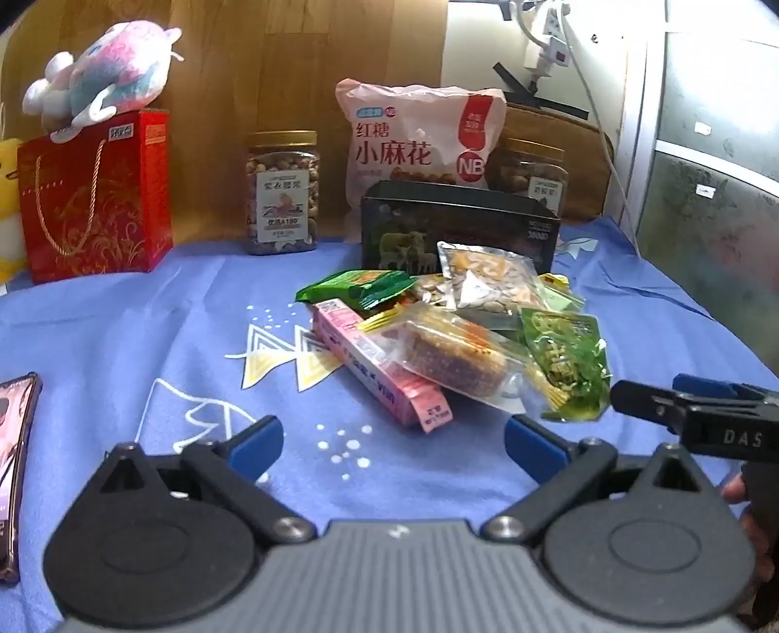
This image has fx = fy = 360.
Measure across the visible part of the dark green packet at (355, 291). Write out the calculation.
Real span: about 9.1 cm
Opposite edges: (298, 291), (404, 291)
Span in the image = 404 - 298 = 106 px
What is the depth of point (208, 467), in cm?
7.7
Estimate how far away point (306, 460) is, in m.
0.172
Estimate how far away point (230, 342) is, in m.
0.247
